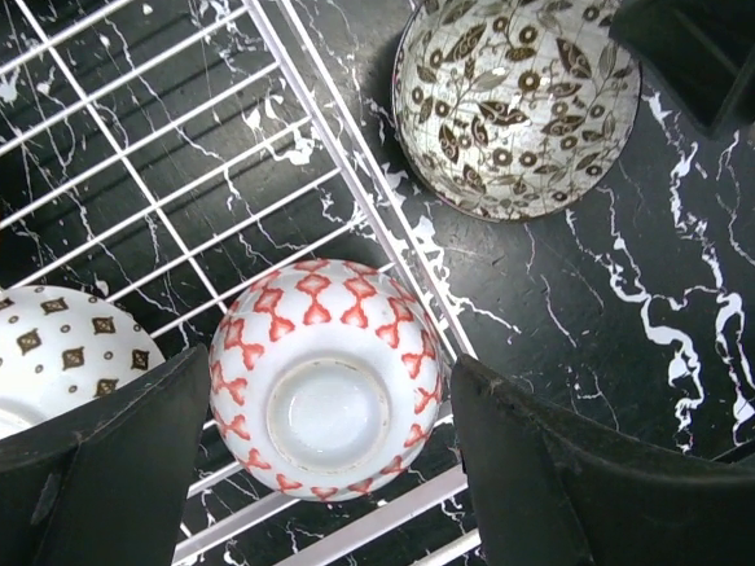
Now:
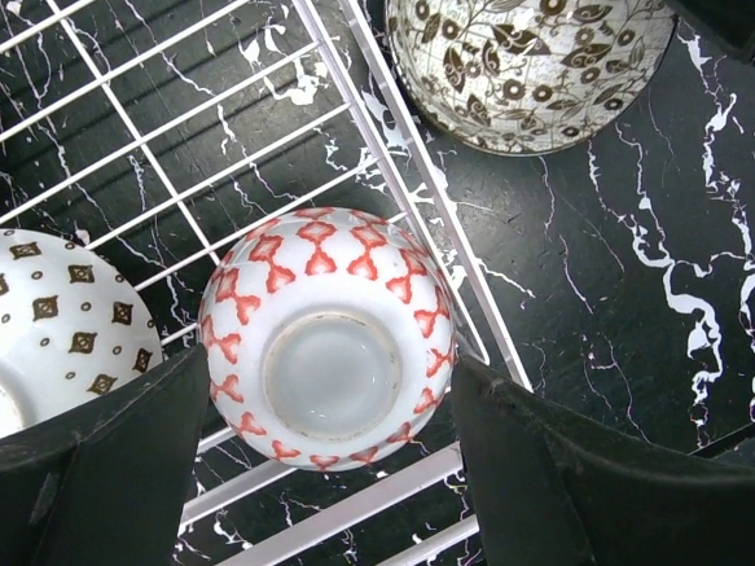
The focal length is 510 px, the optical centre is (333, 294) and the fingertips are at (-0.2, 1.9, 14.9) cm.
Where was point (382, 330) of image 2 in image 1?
[373, 374]
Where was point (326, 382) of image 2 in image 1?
[324, 421]
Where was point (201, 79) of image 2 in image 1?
[208, 144]
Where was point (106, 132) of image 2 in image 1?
[124, 193]
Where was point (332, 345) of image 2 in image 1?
[328, 388]
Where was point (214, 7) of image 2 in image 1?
[220, 83]
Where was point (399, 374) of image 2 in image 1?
[389, 413]
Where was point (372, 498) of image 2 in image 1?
[371, 524]
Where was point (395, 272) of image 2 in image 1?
[384, 320]
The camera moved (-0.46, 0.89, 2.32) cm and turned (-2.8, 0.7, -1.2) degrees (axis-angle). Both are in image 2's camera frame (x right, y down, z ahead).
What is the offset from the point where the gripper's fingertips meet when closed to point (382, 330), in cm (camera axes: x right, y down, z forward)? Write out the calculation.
Match in image 1: (373, 374)
Lens distortion: small
Corrected for the turn = (373, 374) rotated by (2.8, -0.7, 1.2) degrees = (365, 349)
Shift in y = 349 - 330 = 19 px
Pixels from centre = 349 - 294 = 55 px
Depth = (focal length × move down - pixels from centre × move ahead) / shift = (510 × 0.89 - 55 × 2.32) / 19 = (453.9 - 127.6) / 19 = 326.3 / 19 = 17.2 cm
Right of the camera = (x - centre x) × depth / focal length = (382 - 333) × 17.2 / 510 = 1.7 cm
Down from the camera = (y - centre y) × depth / focal length = (330 - 294) × 17.2 / 510 = 1.2 cm
Offset = (right, down, depth) - fingertips = (1.7, 1.2, 17.2) - (-0.2, 1.9, 14.9) = (1.9, -0.7, 2.3) cm
Would the fingertips close on that exact spot? no
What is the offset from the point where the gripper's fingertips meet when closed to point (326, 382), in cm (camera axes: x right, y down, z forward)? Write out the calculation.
Match in image 1: (324, 421)
Lens distortion: small
Corrected for the turn = (324, 421) rotated by (2.8, -0.7, 1.2) degrees = (316, 395)
Shift in y = 395 - 382 = 13 px
Pixels from centre = 395 - 294 = 101 px
Depth = (focal length × move down - pixels from centre × move ahead) / shift = (510 × 0.89 - 101 × 2.32) / 13 = (453.9 - 234.32) / 13 = 219.58 / 13 = 16.9 cm
Right of the camera = (x - centre x) × depth / focal length = (326 - 333) × 16.9 / 510 = -0.2 cm
Down from the camera = (y - centre y) × depth / focal length = (382 - 294) × 16.9 / 510 = 2.9 cm
Offset = (right, down, depth) - fingertips = (-0.2, 2.9, 16.9) - (-0.2, 1.9, 14.9) = (0.0, 1.0, 2.0) cm
Would the fingertips close on that exact spot? no
